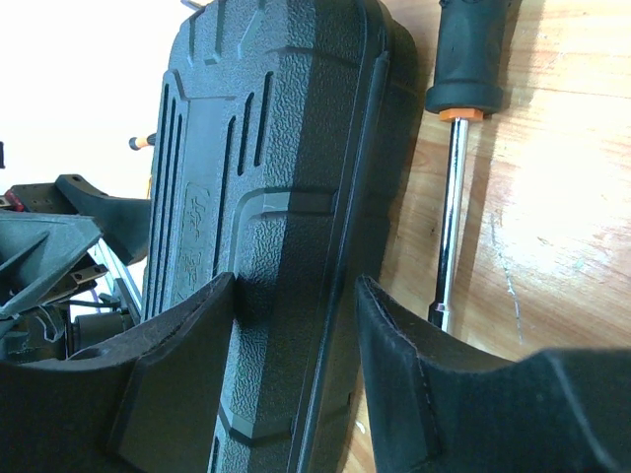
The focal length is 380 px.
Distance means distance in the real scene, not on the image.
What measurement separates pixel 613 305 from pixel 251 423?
4.86 inches

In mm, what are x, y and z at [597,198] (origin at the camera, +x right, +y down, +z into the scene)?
(83, -10, 110)

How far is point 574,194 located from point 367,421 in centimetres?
13.0

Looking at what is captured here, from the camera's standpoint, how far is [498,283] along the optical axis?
133mm

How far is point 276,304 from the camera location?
13.4 centimetres

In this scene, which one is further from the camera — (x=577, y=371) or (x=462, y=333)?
(x=462, y=333)

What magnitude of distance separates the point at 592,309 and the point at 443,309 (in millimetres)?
45

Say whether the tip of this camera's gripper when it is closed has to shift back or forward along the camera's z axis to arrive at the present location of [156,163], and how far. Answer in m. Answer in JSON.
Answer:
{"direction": "forward", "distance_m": 0.067}

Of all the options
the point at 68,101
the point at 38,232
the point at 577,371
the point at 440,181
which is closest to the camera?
the point at 577,371

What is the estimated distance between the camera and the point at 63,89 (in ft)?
1.976

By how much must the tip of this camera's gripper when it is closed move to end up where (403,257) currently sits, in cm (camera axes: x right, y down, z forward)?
(4.5, -0.9, 1.5)

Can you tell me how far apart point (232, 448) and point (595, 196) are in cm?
15.2

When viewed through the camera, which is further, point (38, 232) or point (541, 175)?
point (38, 232)

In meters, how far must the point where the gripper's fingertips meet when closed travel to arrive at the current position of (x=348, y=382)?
0.051

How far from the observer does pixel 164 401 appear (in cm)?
7.6

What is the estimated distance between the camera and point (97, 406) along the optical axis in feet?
0.174

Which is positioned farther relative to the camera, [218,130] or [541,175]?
[218,130]

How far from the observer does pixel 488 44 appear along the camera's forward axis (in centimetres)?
11.8

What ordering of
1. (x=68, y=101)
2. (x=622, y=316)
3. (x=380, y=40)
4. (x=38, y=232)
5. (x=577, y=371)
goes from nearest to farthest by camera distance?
(x=577, y=371) → (x=622, y=316) → (x=380, y=40) → (x=38, y=232) → (x=68, y=101)

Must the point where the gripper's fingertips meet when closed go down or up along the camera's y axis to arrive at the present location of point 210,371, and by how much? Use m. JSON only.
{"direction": "down", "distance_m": 0.020}

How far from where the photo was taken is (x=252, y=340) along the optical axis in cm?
13.7

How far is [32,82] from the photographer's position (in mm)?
579

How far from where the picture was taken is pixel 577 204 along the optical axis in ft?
0.376

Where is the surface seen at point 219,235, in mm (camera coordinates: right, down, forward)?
(-38, 0, 156)

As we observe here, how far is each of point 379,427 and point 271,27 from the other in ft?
0.417

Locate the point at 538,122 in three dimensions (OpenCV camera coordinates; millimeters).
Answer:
(73, -36, 123)

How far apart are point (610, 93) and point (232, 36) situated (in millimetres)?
128
